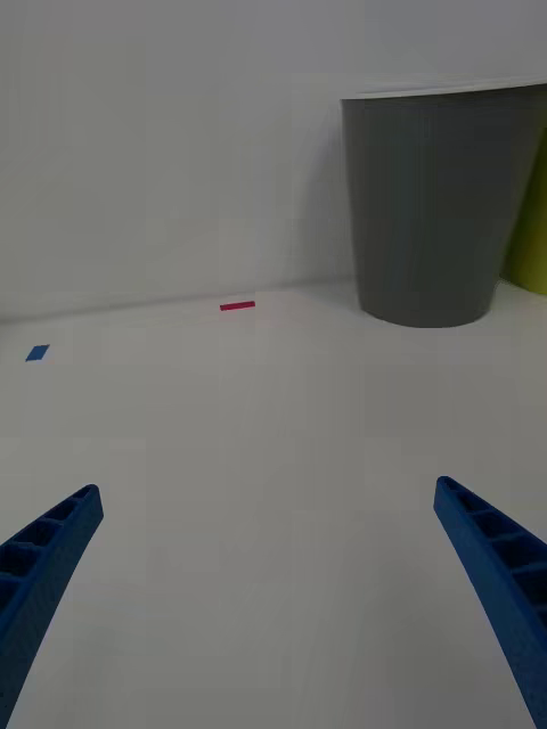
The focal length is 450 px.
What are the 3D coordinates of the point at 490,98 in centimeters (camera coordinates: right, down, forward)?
(17.7, -21.7, 35.8)

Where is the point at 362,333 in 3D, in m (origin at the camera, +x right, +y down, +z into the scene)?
(0.103, -0.038, 0.506)

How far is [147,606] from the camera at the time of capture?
24.6 centimetres

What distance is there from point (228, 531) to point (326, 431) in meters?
0.120

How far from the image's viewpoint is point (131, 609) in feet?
0.804

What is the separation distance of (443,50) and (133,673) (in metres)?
0.646

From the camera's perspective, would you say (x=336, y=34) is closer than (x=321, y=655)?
No

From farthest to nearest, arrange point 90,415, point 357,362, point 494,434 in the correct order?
point 357,362 → point 90,415 → point 494,434

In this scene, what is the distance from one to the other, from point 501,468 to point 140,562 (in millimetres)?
249

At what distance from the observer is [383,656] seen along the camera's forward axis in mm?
212

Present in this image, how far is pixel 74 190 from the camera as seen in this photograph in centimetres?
53.7

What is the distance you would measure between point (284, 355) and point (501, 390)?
21.0cm

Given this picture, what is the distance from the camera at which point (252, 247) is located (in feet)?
1.962

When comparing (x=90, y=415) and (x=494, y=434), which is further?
(x=90, y=415)

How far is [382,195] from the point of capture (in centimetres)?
44.2

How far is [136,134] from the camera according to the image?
0.514 metres

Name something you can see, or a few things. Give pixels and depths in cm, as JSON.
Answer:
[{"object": "gray bin", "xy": [438, 206], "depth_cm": 42.0}]

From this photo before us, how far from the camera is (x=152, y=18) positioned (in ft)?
1.513
